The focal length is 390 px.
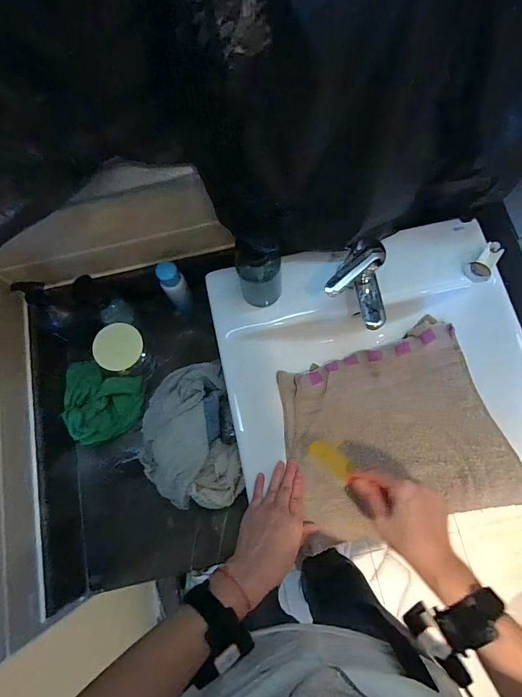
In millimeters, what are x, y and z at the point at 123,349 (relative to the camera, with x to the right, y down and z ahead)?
(-240, 3, 679)

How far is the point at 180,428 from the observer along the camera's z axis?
25.07 inches

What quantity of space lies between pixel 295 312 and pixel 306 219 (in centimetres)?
19.6

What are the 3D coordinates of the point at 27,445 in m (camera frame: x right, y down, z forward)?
(-0.364, 0.152, 0.607)

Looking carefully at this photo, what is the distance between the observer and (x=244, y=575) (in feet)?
1.37

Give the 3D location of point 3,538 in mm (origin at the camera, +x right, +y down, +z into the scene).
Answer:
(-342, 253, 514)

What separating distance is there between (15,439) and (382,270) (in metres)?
0.66

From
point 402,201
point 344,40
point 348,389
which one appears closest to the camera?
point 344,40

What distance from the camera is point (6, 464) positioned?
1.833 feet

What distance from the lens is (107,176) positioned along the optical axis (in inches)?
16.66

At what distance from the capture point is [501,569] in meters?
1.23

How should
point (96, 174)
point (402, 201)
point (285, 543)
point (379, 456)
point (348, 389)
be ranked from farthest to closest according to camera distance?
1. point (348, 389)
2. point (379, 456)
3. point (402, 201)
4. point (285, 543)
5. point (96, 174)

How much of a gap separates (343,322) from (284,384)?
155 millimetres

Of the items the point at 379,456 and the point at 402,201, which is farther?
the point at 379,456

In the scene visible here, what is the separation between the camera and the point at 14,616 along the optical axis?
492 mm

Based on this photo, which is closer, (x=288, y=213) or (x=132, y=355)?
(x=288, y=213)

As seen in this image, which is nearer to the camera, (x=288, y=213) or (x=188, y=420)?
(x=288, y=213)

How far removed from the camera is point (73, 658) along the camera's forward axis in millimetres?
484

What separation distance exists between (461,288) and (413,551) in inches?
16.77

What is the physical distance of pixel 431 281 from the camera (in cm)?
64.6

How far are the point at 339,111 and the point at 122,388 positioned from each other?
55.9cm

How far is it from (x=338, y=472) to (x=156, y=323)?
46.1 centimetres

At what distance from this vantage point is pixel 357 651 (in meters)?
0.40
